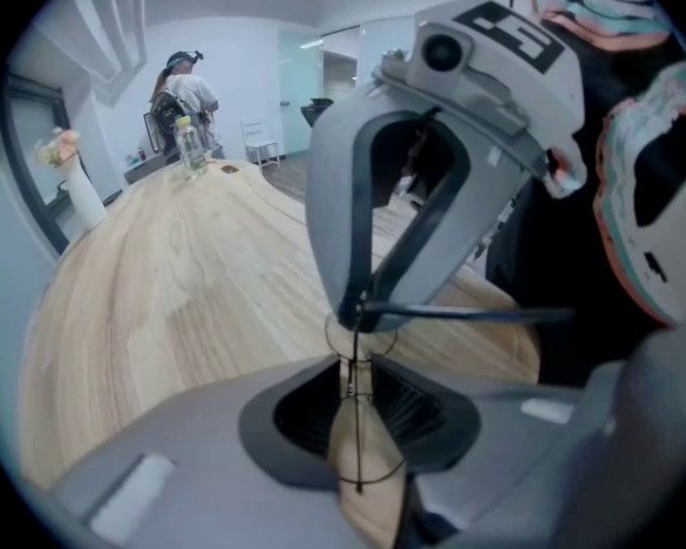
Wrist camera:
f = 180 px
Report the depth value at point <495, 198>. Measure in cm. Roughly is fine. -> about 7 centimetres
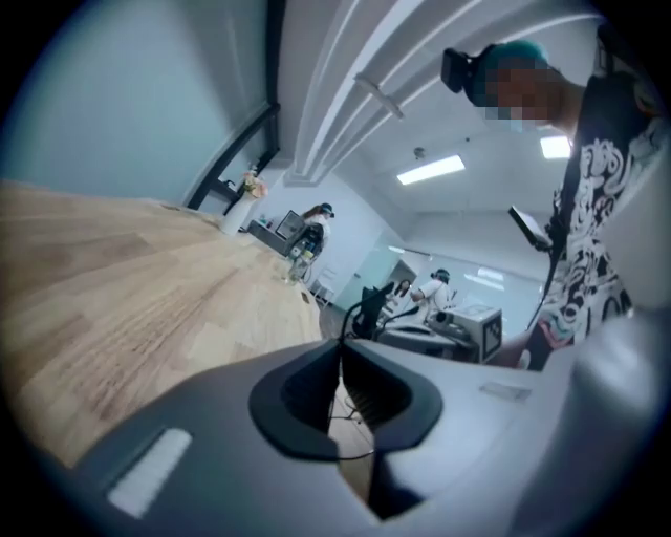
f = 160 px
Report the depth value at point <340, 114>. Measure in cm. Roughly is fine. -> about 111 centimetres
